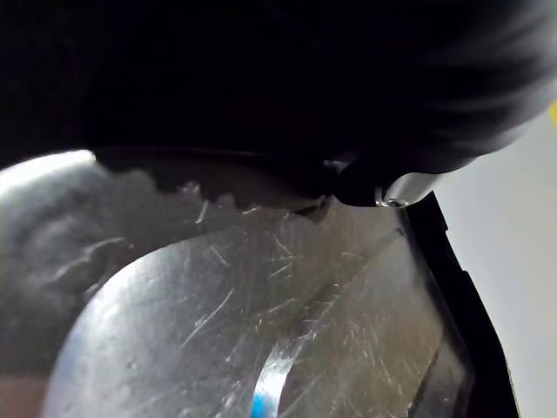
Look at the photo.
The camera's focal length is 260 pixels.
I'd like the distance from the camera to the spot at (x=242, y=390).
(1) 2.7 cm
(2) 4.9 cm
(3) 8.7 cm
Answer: 3
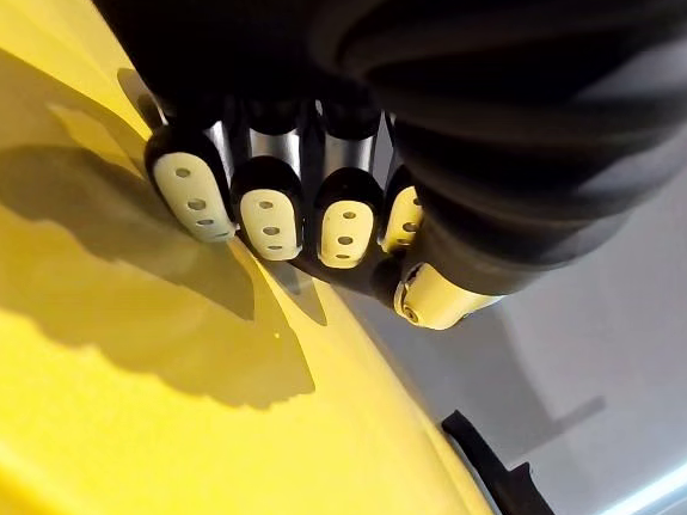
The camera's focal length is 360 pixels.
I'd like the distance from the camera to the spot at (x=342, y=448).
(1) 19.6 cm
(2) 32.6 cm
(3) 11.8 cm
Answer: 3
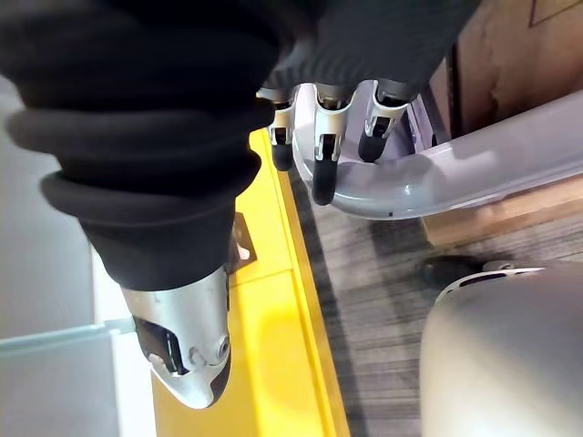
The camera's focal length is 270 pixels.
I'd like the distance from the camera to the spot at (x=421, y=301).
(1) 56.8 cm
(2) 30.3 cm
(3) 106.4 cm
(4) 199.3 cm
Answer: 1
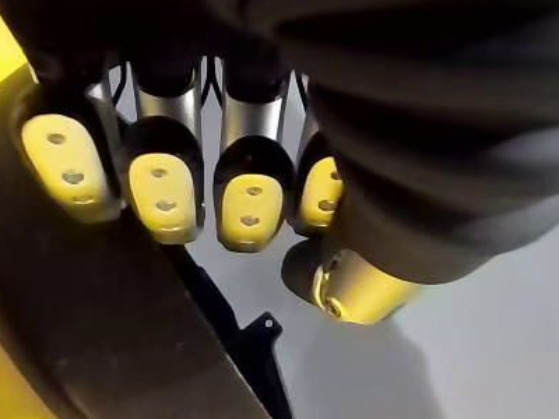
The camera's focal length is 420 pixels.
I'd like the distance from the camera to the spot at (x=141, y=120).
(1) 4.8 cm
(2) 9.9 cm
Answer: 2
